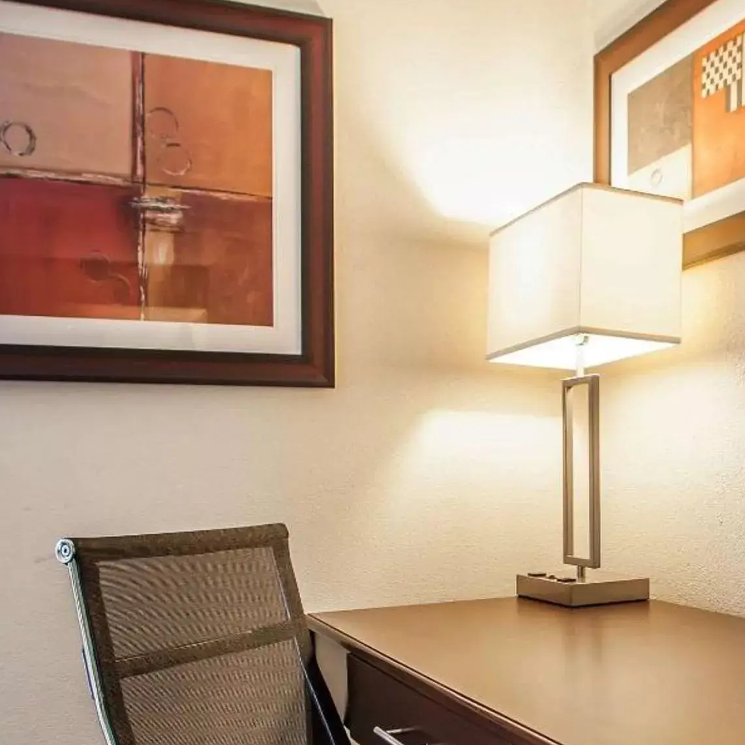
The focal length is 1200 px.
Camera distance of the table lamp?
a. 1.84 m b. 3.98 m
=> a
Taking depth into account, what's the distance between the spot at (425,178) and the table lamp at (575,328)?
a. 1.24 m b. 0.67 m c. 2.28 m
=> b
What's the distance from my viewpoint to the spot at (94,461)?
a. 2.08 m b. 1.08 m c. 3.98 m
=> a
